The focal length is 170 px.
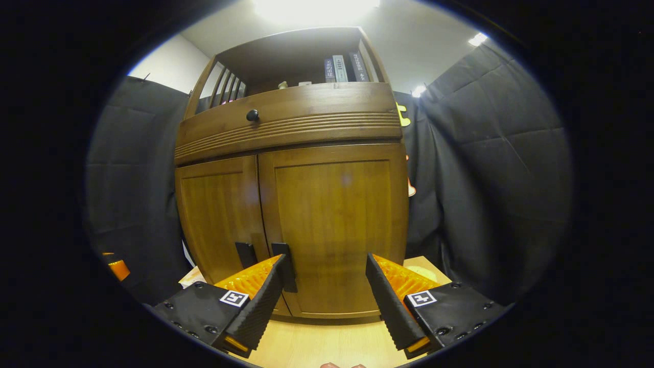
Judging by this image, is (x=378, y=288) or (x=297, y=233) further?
(x=297, y=233)

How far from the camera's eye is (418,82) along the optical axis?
0.896 metres

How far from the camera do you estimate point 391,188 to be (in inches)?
10.77

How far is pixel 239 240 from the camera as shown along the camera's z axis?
305 millimetres

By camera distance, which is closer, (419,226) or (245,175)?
(245,175)

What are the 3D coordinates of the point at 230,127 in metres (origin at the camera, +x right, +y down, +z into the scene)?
(-0.211, -0.150, 0.287)

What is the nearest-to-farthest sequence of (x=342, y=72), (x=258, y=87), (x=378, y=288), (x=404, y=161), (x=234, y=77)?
(x=378, y=288) < (x=404, y=161) < (x=342, y=72) < (x=234, y=77) < (x=258, y=87)

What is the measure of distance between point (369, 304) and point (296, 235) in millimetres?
282

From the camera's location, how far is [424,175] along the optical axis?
833 millimetres

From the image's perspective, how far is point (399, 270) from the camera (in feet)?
0.344

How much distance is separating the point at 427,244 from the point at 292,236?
3.066ft

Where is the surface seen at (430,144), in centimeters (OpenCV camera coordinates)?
(62.4, -29.8, 82.5)

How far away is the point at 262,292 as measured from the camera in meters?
0.080

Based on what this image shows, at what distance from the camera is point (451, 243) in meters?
0.737

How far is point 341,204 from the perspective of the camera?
0.283m

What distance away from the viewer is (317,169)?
281 millimetres

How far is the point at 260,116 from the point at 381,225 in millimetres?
337

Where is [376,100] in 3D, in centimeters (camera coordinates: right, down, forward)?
(9.4, -18.9, 26.3)

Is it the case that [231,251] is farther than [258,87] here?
No

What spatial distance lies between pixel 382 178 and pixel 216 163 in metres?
0.342

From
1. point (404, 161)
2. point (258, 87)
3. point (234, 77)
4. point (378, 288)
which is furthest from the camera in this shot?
point (258, 87)

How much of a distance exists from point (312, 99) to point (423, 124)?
88.2 cm

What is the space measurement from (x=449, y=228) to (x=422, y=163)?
483mm
